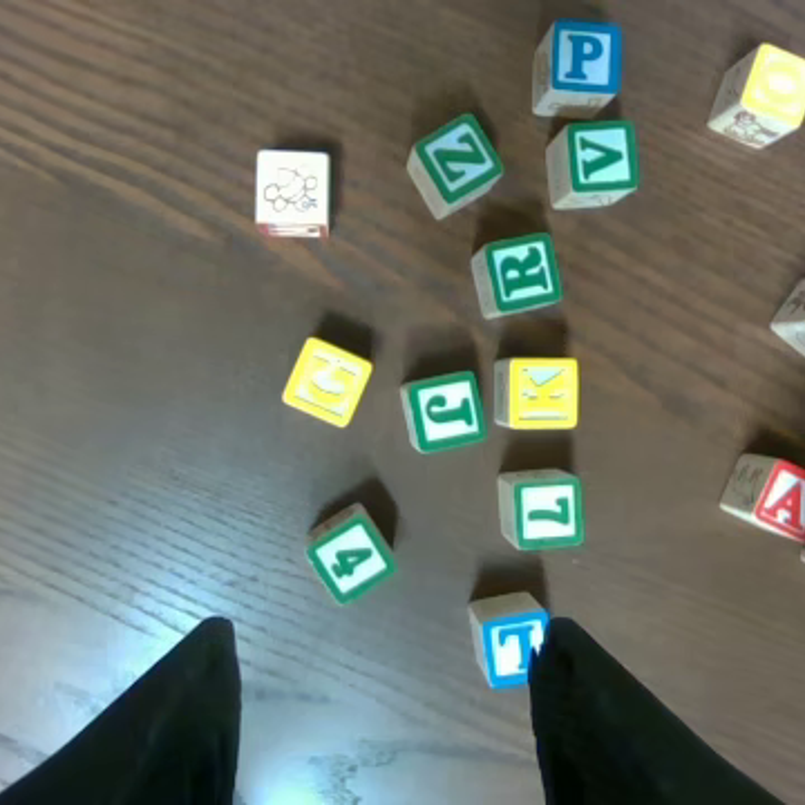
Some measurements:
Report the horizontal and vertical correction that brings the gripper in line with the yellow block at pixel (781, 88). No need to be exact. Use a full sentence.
Before approaching the yellow block at pixel (781, 88), the arm must first move 18 cm right and 6 cm up.
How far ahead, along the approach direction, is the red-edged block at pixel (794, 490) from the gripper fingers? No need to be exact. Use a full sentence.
For the fingertips to be even with the red-edged block at pixel (794, 490), the arm must advance 20 cm.
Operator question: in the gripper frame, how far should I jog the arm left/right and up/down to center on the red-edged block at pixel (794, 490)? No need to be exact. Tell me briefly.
Move the gripper 18 cm right and 10 cm down.
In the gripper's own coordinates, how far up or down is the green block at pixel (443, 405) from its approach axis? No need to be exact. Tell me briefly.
Move the gripper 7 cm down.
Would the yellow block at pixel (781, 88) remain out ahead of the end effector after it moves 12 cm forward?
Yes.
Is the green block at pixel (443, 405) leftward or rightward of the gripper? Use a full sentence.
The lateral correction needed for the green block at pixel (443, 405) is to the right.
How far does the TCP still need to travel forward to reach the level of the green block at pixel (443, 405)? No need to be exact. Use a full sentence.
Along the gripper's pointing direction, the green block at pixel (443, 405) lies ahead of the fingertips by 21 cm.
